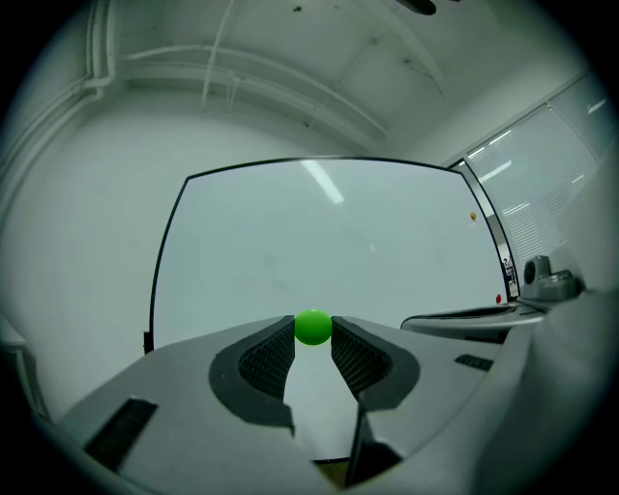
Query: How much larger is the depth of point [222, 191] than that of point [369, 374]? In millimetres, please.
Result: 343 millimeters.
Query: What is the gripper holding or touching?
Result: A small round green object
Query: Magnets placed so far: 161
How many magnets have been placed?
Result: 161 magnets have been placed so far.
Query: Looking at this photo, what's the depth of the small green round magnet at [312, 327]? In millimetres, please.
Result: 109 millimeters.
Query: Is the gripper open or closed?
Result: Partly closed, around an object
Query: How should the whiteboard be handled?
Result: Touch its surface gently to avoid scratching it.
